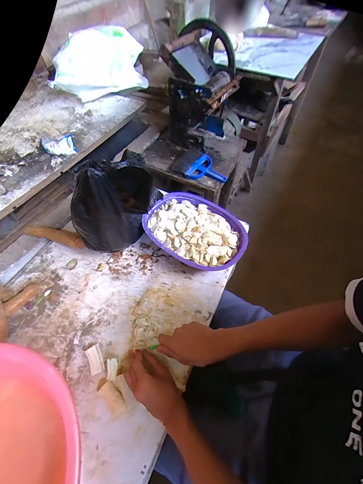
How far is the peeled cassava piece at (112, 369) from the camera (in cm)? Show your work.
Endpoints: (112, 358), (112, 381)
Actual size: about 4.9 cm
Size in pixels = 381 - 358 = 23 px
Focal length: about 210 px
Depth = focal length * actual size / size in pixels = 210 * 4.9 / 23 = 44.7 cm
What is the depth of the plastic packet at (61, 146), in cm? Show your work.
Endpoints: (42, 148), (74, 144)
Actual size: about 12.9 cm
Size in pixels = sqrt((74 - 42)^2 + (148 - 144)^2) = 32 px
Depth = focal length * actual size / size in pixels = 210 * 12.9 / 32 = 84.7 cm
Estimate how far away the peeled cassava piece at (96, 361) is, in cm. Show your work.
Endpoints: (91, 346), (99, 373)
Actual size: about 6.3 cm
Size in pixels = sqrt((99 - 91)^2 + (373 - 346)^2) = 28 px
Depth = focal length * actual size / size in pixels = 210 * 6.3 / 28 = 47.2 cm
